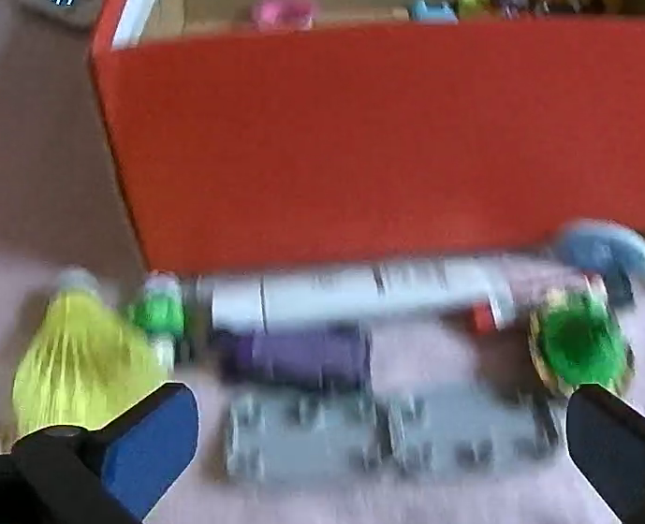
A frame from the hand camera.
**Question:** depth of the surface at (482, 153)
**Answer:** About 284mm.

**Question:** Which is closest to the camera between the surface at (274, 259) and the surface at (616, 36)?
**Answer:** Looks like the surface at (616, 36).

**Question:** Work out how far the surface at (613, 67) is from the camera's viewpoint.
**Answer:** It's 254mm away.

